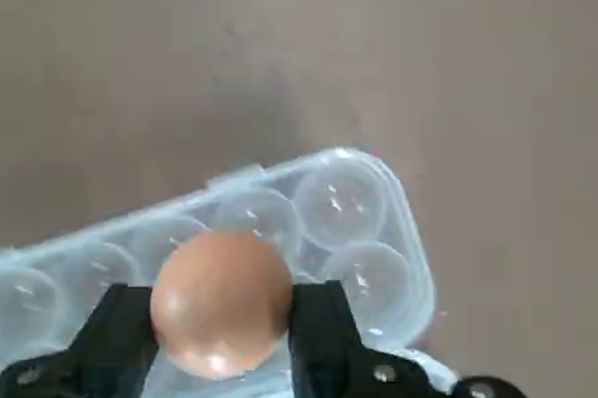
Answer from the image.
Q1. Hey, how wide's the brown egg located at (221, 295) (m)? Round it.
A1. Approx. 0.03 m

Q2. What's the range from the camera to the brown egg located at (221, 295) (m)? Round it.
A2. Approx. 0.12 m

